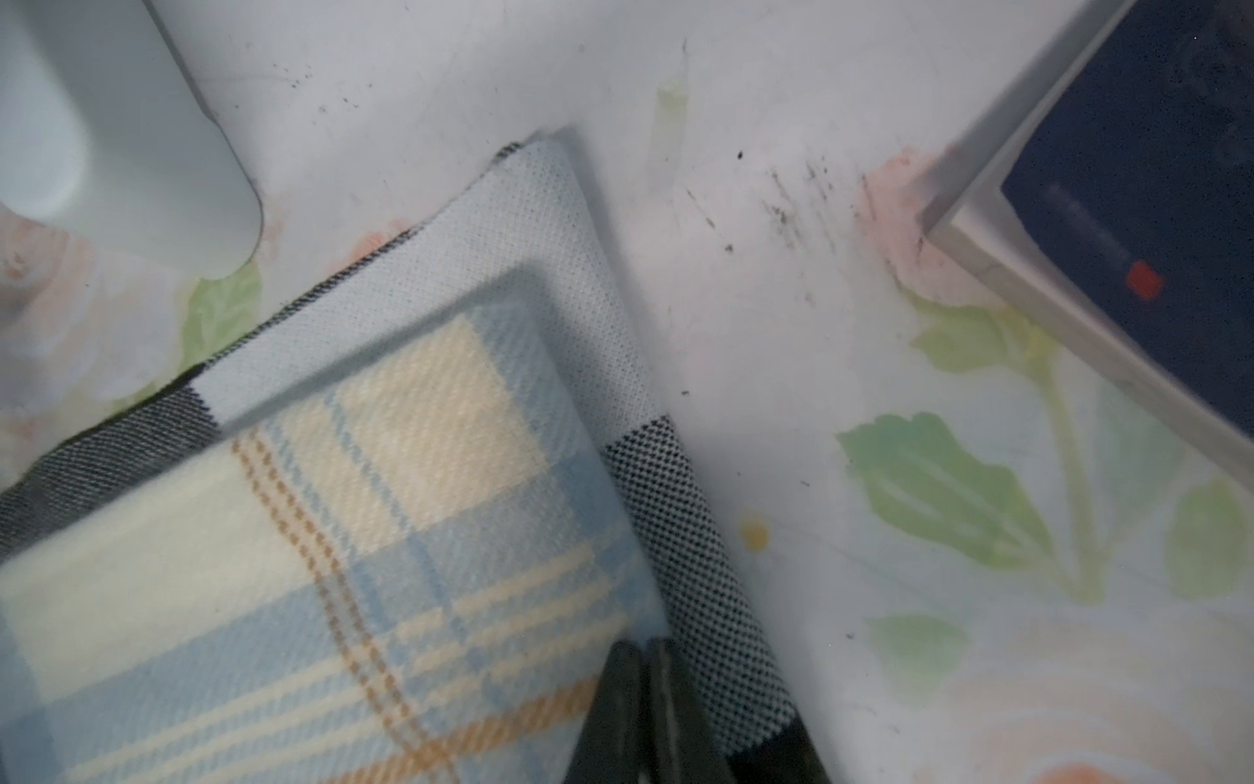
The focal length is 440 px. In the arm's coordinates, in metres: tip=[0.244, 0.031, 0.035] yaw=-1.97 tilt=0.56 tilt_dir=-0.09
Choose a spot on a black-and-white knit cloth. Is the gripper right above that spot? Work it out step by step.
Black-and-white knit cloth: at (691, 542)
Spot straight below the gripper: (654, 611)
Error right in the image ≈ 0.011 m
Error up in the image ≈ 0.021 m
Image right, in the arm's axes = (cos(yaw), sin(yaw)) = (cos(-1.97), sin(-1.97)) = (-0.389, -0.921)
Image up, in the arm's axes = (-sin(yaw), cos(yaw)) = (0.921, -0.389)
Move = error right × image right + error up × image up = 0.011 × (-0.389, -0.921) + 0.021 × (0.921, -0.389) = (0.015, -0.018) m
Target = tip + move = (0.244, 0.031) + (0.015, -0.018) = (0.259, 0.013) m
Length of the move = √(0.015² + (-0.018)²) = 0.023 m
Lined up (within 0.02 m)? 0.023 ≥ 0.02, so no
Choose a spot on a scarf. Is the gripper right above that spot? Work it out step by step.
Scarf: at (338, 542)
Spot straight below the gripper: (654, 611)
Error right in the image ≈ -0.068 m
Error up in the image ≈ 0.022 m
Image right, in the arm's axes = (cos(yaw), sin(yaw)) = (cos(-1.97), sin(-1.97)) = (-0.389, -0.921)
Image up, in the arm's axes = (-sin(yaw), cos(yaw)) = (0.921, -0.389)
Move = error right × image right + error up × image up = -0.068 × (-0.389, -0.921) + 0.022 × (0.921, -0.389) = (0.047, 0.054) m
Target = tip + move = (0.244, 0.031) + (0.047, 0.054) = (0.291, 0.085) m
Length of the move = √(0.047² + 0.054²) = 0.072 m
Lined up (within 0.02 m)? 0.072 ≥ 0.02, so no
